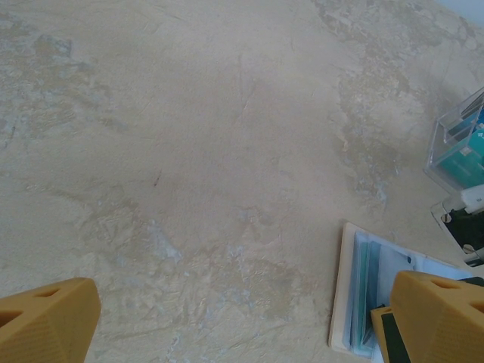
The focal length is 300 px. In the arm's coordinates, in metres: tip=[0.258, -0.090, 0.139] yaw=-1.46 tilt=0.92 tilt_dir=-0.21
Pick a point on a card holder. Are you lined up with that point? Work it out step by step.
Card holder: at (355, 280)
Where the gripper would land if lowered vertically: (169, 296)
Gap right in the image ≈ 0.154 m
Gap up in the image ≈ 0.014 m
Image right, in the arm's axes = (cos(yaw), sin(yaw)) = (cos(-1.46), sin(-1.46)) = (0.111, -0.994)
Image up, in the arm's axes = (-sin(yaw), cos(yaw)) = (0.994, 0.111)
Move = gap right · image right + gap up · image up = 0.154 · (0.111, -0.994) + 0.014 · (0.994, 0.111) = (0.031, -0.152) m
New position = tip + move = (0.258, -0.090) + (0.031, -0.152) = (0.289, -0.242) m
Length of the move = √(0.031² + (-0.152)²) = 0.155 m
Lined up (within 0.02 m)? 0.155 ≥ 0.02, so no
